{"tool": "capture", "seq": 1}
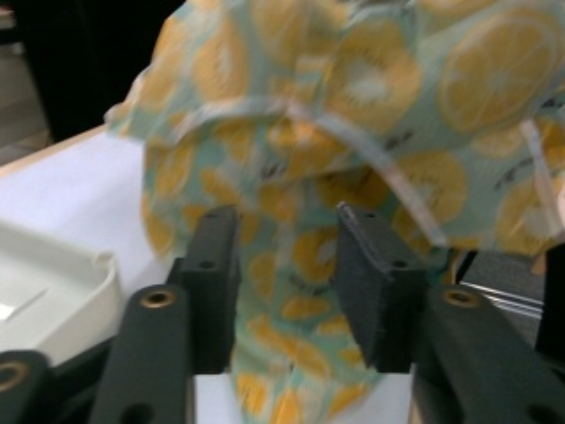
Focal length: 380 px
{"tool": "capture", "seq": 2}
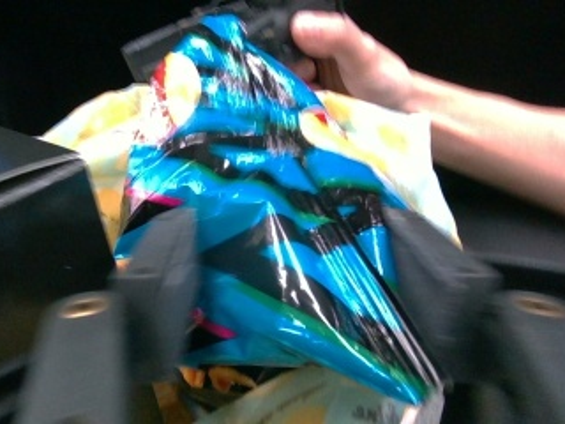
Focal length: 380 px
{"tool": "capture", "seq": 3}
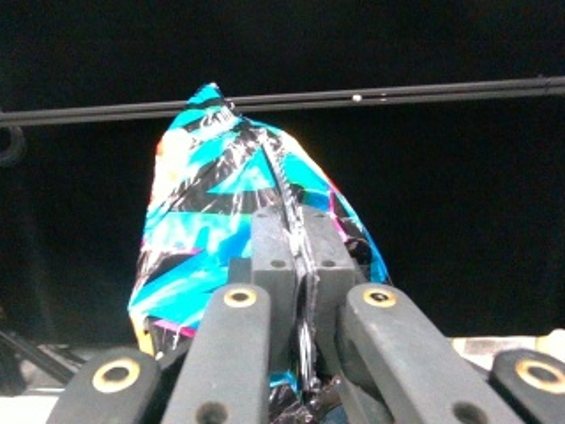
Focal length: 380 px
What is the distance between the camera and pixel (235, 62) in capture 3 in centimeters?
111.4 cm
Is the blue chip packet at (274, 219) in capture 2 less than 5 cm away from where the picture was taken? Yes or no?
no
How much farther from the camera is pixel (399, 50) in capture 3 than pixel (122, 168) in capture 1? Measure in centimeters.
62.9 cm
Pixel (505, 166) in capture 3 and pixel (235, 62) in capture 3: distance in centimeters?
88.4 cm
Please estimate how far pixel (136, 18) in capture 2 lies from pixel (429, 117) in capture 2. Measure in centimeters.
102.2 cm
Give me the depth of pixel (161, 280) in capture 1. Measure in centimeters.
31.6 cm
